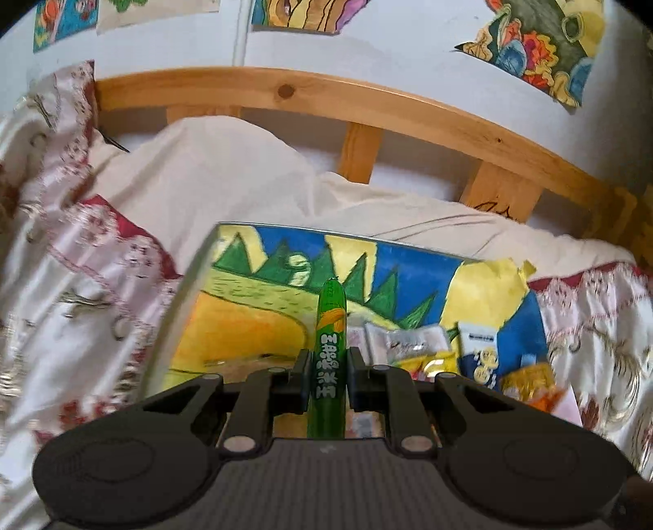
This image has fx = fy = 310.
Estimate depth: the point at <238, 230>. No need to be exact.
32 cm, roughly.
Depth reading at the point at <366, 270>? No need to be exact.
Maybe 32 cm.
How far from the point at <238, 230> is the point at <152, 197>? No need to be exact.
Looks like 11 cm.
